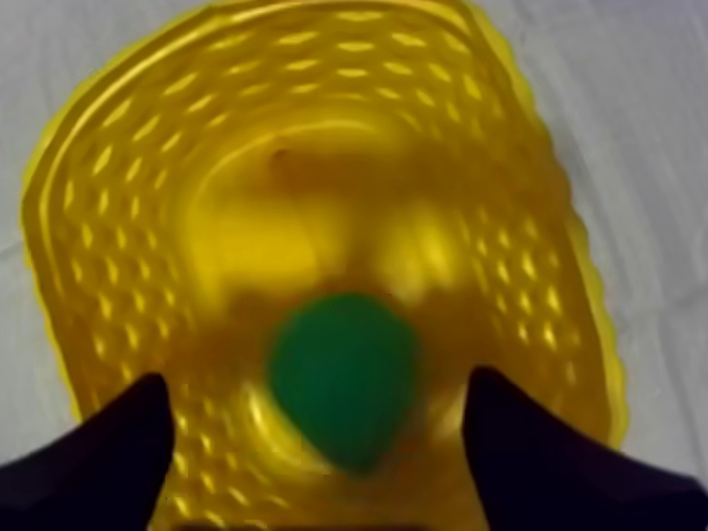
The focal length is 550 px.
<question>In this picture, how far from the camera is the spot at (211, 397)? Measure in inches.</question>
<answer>about 9.9 inches</answer>
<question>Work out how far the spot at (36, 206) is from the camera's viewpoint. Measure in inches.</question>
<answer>about 6.8 inches</answer>
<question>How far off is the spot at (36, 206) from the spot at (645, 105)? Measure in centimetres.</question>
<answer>about 29.8 centimetres</answer>
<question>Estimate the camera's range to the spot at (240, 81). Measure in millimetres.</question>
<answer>about 221 millimetres</answer>
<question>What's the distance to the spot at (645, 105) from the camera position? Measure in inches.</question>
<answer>about 10.4 inches</answer>
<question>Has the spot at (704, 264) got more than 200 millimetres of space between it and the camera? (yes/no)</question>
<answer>yes</answer>
